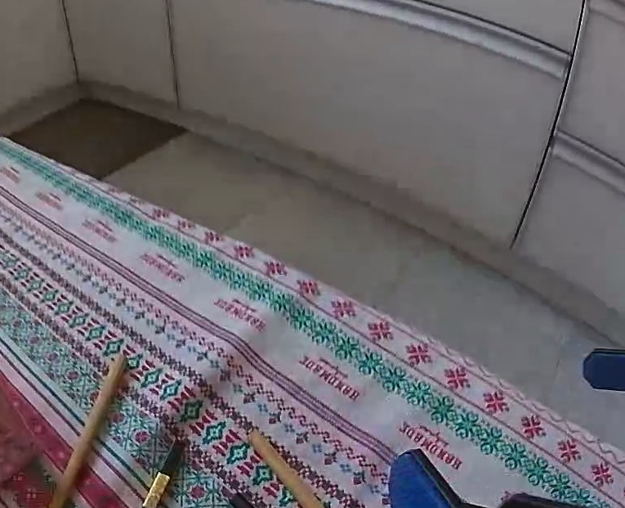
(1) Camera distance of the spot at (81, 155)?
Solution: 101.9 centimetres
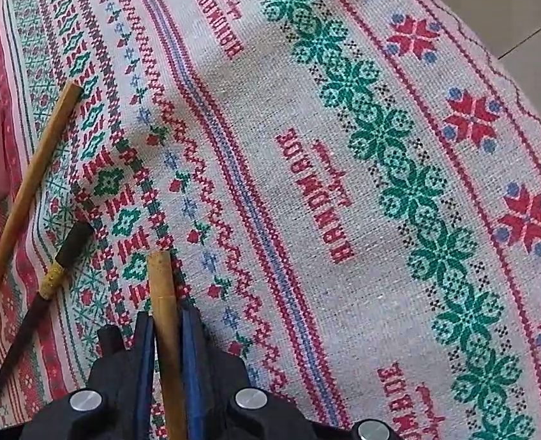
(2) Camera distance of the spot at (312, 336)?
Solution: 9.8 centimetres
